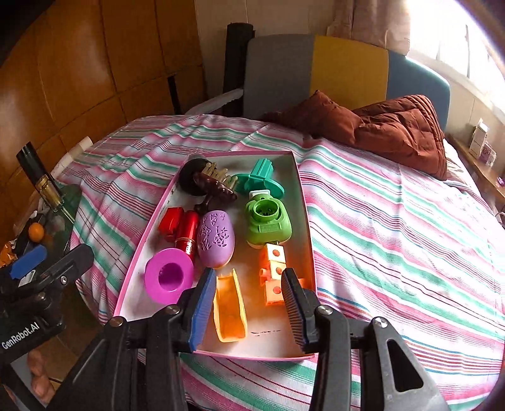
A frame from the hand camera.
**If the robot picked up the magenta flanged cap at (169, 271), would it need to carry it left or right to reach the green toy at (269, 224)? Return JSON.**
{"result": "right"}

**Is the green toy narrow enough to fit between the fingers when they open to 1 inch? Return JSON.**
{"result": false}

